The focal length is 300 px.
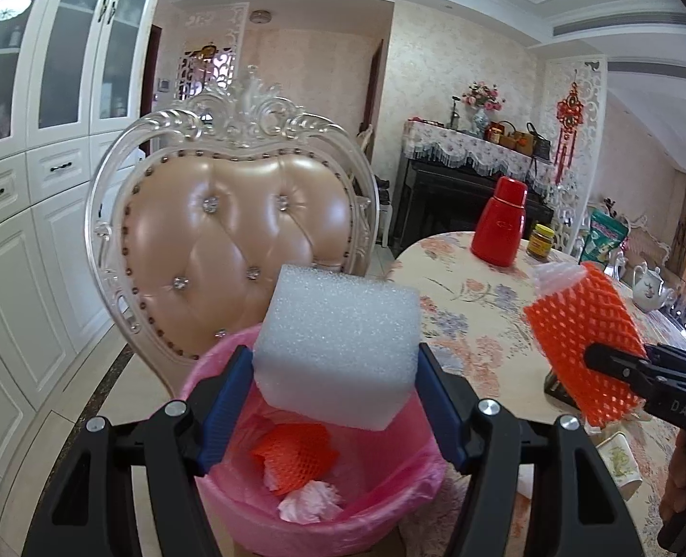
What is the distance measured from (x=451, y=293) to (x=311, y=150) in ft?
1.246

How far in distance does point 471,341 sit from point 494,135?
260.3 centimetres

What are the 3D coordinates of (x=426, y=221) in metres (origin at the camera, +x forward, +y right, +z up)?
(2.488, 0.727, 0.496)

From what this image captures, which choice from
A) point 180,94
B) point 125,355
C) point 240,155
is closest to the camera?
point 240,155

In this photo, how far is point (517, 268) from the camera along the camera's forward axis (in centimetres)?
74.3

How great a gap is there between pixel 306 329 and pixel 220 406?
48mm

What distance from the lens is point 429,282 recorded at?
1.899ft

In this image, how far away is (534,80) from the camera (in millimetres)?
2151

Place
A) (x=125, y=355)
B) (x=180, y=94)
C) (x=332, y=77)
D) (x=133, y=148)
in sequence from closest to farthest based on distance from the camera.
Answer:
(x=133, y=148)
(x=125, y=355)
(x=180, y=94)
(x=332, y=77)

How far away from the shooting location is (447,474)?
0.230 metres

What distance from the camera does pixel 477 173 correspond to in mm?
2355

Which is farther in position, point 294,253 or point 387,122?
point 387,122

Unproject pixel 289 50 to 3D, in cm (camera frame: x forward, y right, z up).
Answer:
(306.0, -68.4, 306.7)

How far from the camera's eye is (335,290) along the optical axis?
132 mm

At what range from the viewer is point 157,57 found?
184.5 centimetres

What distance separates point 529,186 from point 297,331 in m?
3.071

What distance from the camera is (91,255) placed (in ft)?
0.995

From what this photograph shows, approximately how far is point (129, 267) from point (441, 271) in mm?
600

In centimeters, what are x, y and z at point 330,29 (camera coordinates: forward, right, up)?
(285.2, -13.4, 326.3)

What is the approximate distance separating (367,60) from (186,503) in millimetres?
4284

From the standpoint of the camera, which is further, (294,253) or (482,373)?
(294,253)

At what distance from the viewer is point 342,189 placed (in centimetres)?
54.5

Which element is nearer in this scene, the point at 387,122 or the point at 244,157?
the point at 244,157
